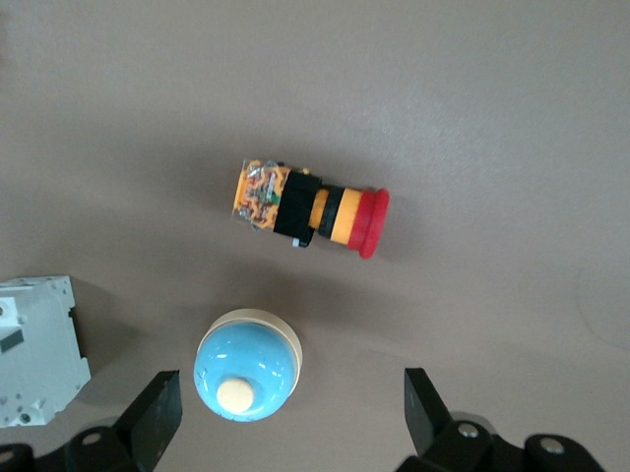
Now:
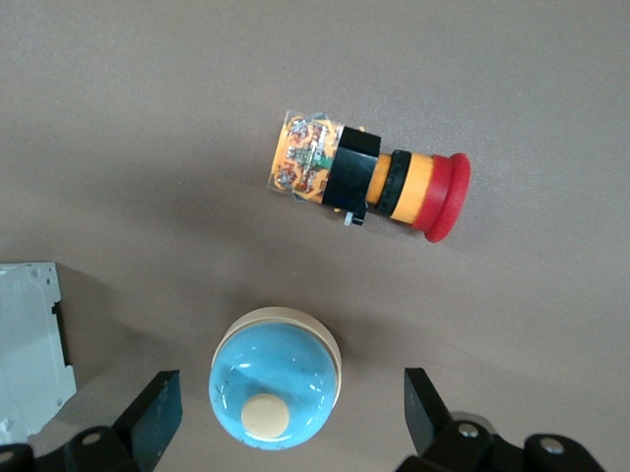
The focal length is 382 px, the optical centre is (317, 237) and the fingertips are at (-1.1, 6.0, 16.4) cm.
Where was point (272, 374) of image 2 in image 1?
[242, 363]
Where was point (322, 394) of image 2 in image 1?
[282, 378]
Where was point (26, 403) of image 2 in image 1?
[52, 387]
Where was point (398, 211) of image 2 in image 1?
[334, 235]
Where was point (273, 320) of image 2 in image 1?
[243, 320]
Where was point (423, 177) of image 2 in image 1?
[351, 209]
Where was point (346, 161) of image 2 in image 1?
[292, 199]
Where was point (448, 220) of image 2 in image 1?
[372, 242]
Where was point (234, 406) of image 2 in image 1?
[212, 388]
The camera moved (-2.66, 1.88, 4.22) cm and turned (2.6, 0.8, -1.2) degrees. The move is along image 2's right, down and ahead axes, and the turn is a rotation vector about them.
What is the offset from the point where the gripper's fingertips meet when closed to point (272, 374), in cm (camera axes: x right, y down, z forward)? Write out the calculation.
In image 1: (242, 363)
Lens distortion: small
Corrected for the turn = (242, 363) rotated by (-2.6, -0.8, 1.2) degrees = (232, 381)
Shift in x = 232 − 272 = -40 px
Pixels from centre = 232 − 317 = -85 px
Depth = (focal length × move right − pixels from centre × move ahead) / shift = (382 × (-2.66) − (-85) × 4.22) / (-40) = (-1016.12 − (-358.7)) / (-40) = -657.42 / (-40) = 16.4 cm
Right of the camera = (x − centre x) × depth / focal length = (272 − 317) × 16.4 / 382 = -1.9 cm
Down from the camera = (y − centre y) × depth / focal length = (374 − 237) × 16.4 / 382 = 5.9 cm
From the fingertips = (right, down, depth) − fingertips = (-1.9, 5.9, 16.4) − (-1.1, 6.0, 16.4) = (-0.8, -0.1, 0.0) cm
Between the fingers? yes
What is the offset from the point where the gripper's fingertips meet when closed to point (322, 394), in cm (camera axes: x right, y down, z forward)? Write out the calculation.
In image 1: (282, 378)
Lens distortion: small
Corrected for the turn = (282, 378) rotated by (-2.6, -0.8, 1.2) degrees = (273, 397)
Shift in x = 273 − 322 = -49 px
Pixels from centre = 273 − 317 = -44 px
Depth = (focal length × move right − pixels from centre × move ahead) / shift = (382 × (-2.66) − (-44) × 4.22) / (-49) = (-1016.12 − (-185.68)) / (-49) = -830.44 / (-49) = 16.9 cm
Right of the camera = (x − centre x) × depth / focal length = (322 − 317) × 16.9 / 382 = 0.2 cm
Down from the camera = (y − centre y) × depth / focal length = (394 − 237) × 16.9 / 382 = 6.9 cm
From the fingertips = (right, down, depth) − fingertips = (0.2, 6.9, 16.9) − (-1.1, 6.0, 16.4) = (1.3, 0.9, 0.5) cm
Between the fingers? maybe
